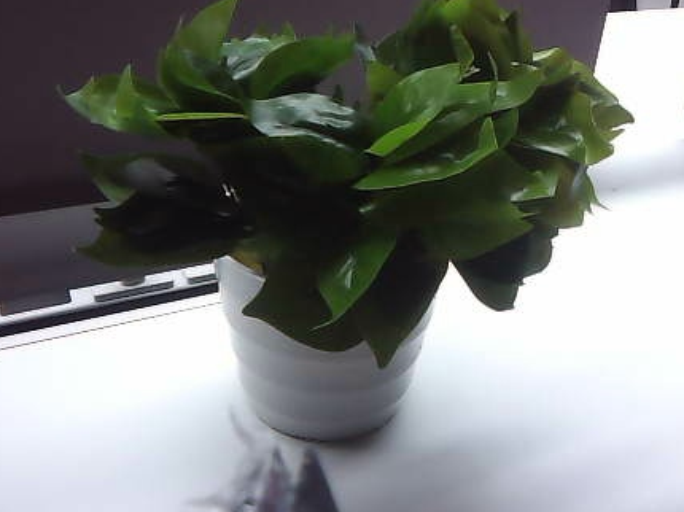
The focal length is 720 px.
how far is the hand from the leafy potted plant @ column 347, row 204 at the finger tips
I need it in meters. 0.231
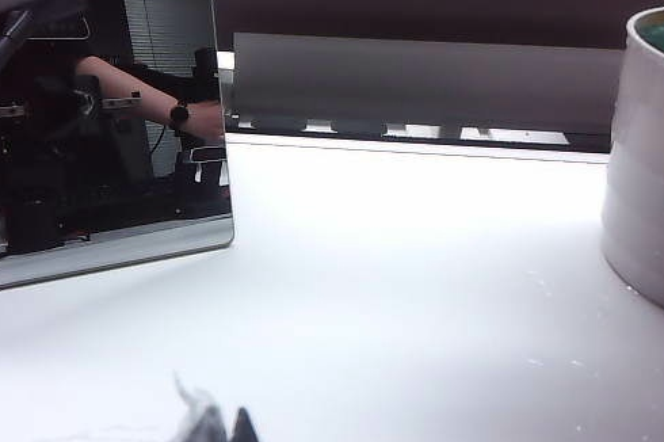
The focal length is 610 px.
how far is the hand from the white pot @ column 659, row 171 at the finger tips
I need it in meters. 0.291
